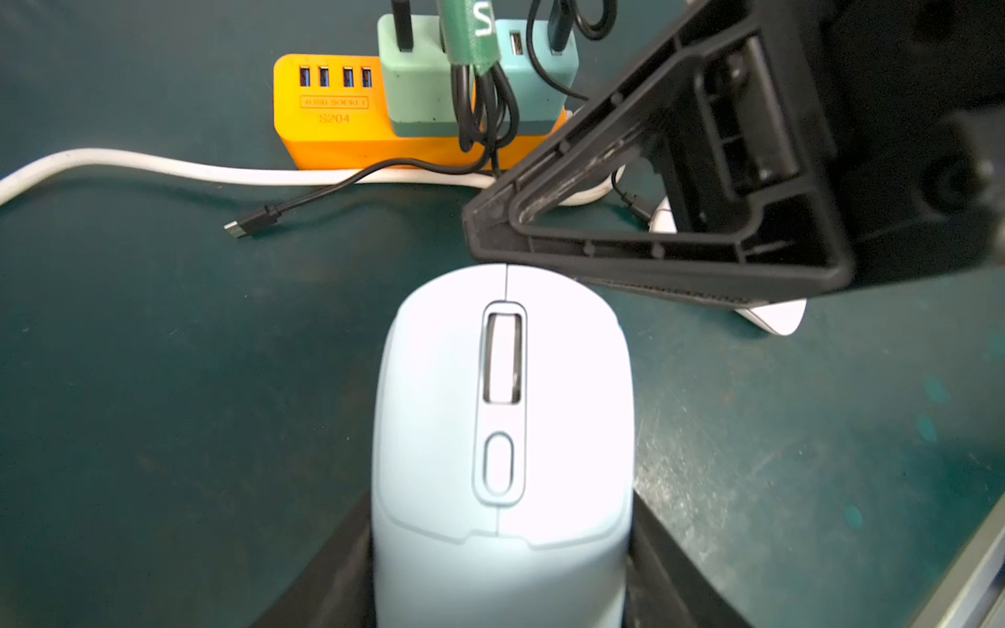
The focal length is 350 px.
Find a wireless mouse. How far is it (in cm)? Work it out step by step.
Pixel: (504, 426)
Opposite edges: (373, 446), (633, 446)
Apparent size = 633 - 373 = 260 px
True size ≈ 5.5 cm
Distance from the camera = focal length * true size / apparent size = 350 * 5.5 / 260 = 7.4 cm
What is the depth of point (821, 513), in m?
0.20
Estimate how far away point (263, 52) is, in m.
0.21
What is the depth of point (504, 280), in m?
0.08
